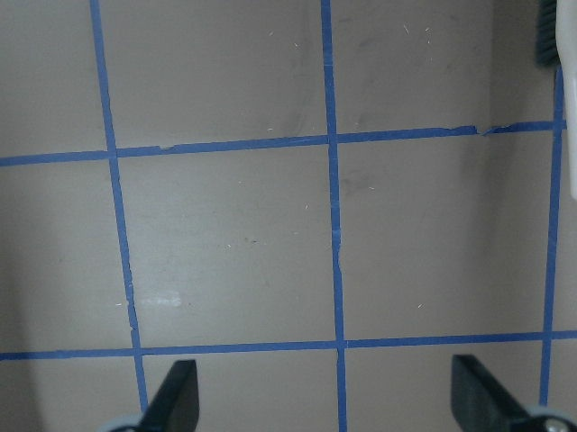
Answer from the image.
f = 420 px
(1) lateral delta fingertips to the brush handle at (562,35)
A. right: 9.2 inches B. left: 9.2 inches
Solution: A
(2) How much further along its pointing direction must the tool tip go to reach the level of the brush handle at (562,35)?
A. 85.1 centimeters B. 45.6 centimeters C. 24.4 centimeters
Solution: C
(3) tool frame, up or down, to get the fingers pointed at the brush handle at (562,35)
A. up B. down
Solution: A
